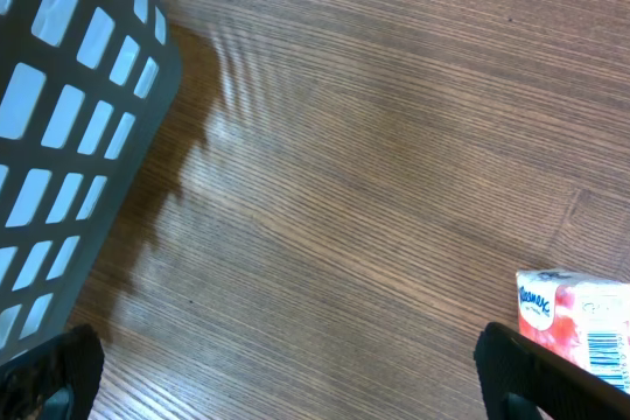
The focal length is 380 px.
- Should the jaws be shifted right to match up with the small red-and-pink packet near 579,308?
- Yes
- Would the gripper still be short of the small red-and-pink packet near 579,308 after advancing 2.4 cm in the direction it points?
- Yes
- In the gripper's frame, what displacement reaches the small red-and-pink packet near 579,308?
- Right 12.5 cm, down 3.7 cm, forward 5.7 cm
